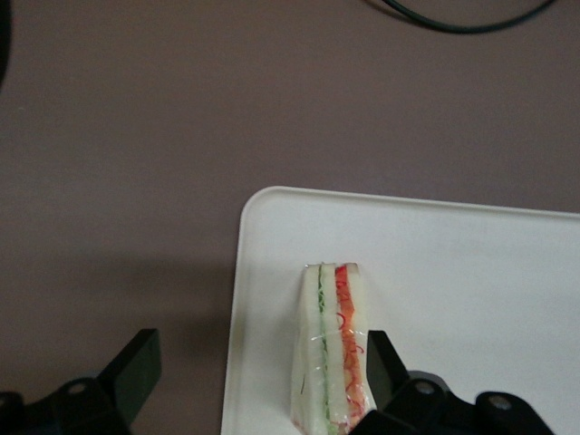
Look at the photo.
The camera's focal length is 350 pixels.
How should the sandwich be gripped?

Gently, without squashing it.

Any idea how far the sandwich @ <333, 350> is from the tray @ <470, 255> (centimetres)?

16.6 cm

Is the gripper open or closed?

The gripper is open.

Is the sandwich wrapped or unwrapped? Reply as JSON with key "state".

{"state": "wrapped"}

